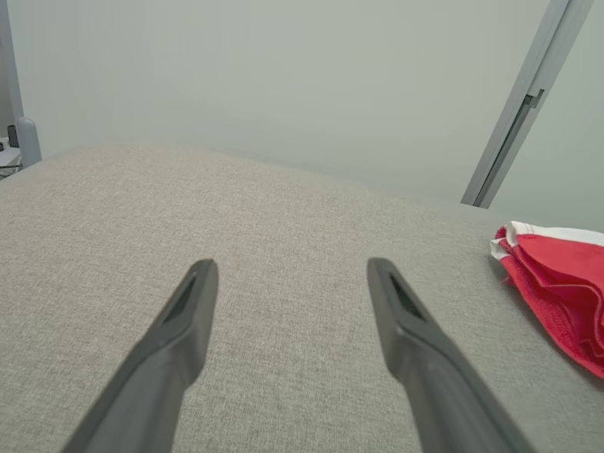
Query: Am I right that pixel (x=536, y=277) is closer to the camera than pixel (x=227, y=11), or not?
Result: yep
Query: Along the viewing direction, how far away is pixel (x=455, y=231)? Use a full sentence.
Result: From the look of it, pixel (x=455, y=231) is 404 mm from the camera.
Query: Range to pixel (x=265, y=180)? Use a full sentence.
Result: From the viewpoint of this photo, pixel (x=265, y=180) is 447 mm away.
